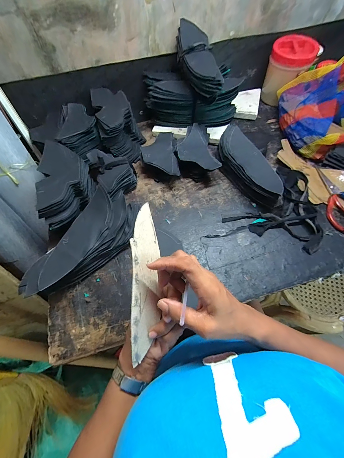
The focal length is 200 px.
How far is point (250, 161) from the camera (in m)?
0.463
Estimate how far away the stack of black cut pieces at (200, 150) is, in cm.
53.8
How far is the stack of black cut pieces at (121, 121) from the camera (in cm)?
58.2
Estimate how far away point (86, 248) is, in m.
0.379
